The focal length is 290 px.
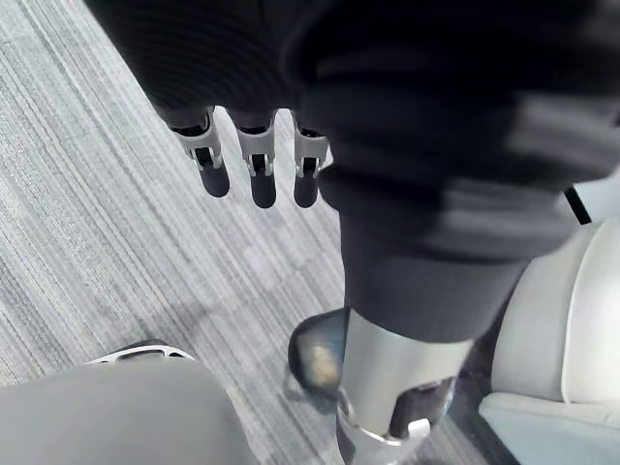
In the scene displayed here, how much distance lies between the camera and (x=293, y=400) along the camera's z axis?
0.600 metres

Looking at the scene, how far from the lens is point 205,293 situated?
0.566 meters

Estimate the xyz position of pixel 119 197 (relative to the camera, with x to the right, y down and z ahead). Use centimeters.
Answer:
(-35.6, -8.0, 53.0)

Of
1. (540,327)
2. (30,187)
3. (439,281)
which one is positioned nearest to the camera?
(439,281)

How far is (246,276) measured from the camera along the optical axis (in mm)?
608

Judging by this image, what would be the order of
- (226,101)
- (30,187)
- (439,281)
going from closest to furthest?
(439,281) < (226,101) < (30,187)

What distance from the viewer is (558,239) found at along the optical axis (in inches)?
2.50

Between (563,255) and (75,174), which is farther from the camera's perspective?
(563,255)

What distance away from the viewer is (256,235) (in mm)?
636

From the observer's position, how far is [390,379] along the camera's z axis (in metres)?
0.083

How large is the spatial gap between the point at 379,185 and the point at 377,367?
0.052 metres

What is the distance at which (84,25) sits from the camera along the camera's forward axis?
0.556 metres

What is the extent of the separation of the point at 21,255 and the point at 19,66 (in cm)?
33.0

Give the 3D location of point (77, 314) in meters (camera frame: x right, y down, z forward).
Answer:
(-0.386, 0.116, 0.472)

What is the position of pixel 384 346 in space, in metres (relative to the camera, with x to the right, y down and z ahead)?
(0.018, 0.028, 0.078)

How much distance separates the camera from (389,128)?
5.5 cm

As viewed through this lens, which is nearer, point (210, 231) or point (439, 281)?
point (439, 281)

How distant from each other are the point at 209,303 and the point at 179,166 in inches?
11.01

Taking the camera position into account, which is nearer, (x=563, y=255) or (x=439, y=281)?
(x=439, y=281)

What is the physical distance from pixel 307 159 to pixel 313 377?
0.583 m

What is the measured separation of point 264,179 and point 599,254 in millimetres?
839

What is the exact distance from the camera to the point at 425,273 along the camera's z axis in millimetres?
64

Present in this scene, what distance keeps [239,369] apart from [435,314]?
57.6 centimetres
